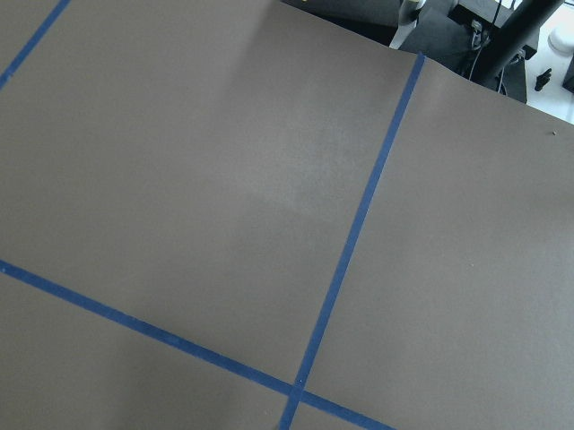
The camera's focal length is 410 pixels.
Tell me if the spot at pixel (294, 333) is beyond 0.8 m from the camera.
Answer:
nope
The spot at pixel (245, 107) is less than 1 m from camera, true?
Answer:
yep
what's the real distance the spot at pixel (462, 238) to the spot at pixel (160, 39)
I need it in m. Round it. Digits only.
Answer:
0.40
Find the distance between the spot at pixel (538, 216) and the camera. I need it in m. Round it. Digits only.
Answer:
0.46
